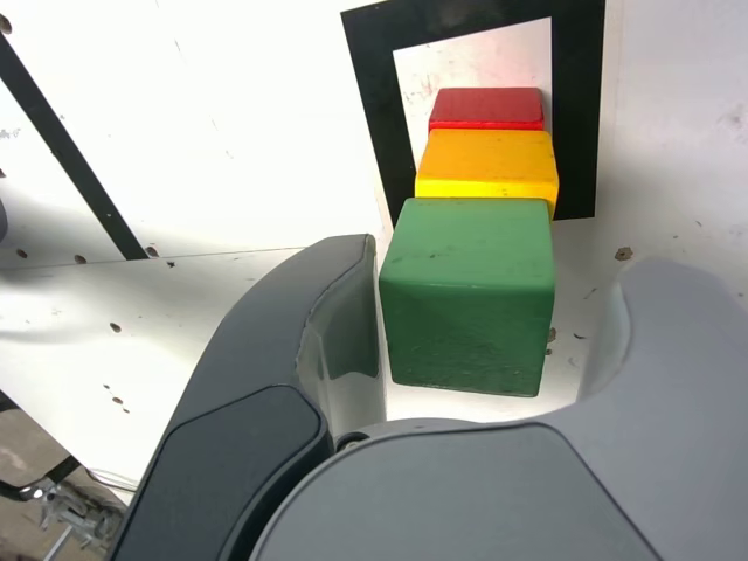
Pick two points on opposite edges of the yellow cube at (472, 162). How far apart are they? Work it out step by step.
True size ≈ 4.1 cm
Edge pixels: (423, 155), (557, 175)
Size in the image = √((557 − 423)² + (175 − 155)²) = 135 px
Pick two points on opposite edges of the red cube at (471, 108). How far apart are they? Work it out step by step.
True size ≈ 3.9 cm
Edge pixels: (433, 109), (541, 108)
Size in the image = √((541 − 433)² + (109 − 108)²) = 108 px
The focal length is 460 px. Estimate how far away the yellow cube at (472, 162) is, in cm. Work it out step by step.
Depth = focal length × true size / size in the image = 460 × 4.1 / 135 = 14.0 cm
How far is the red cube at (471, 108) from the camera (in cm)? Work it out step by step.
Depth = focal length × true size / size in the image = 460 × 3.9 / 108 = 16.6 cm
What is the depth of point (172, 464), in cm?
6.6
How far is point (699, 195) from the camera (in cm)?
19.6
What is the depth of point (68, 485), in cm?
273.5
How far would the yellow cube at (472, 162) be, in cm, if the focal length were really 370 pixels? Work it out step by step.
Depth = focal length × true size / size in the image = 370 × 4.1 / 135 = 11.2 cm
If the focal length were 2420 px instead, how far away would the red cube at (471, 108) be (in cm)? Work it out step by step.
Depth = focal length × true size / size in the image = 2420 × 3.9 / 108 = 87.4 cm
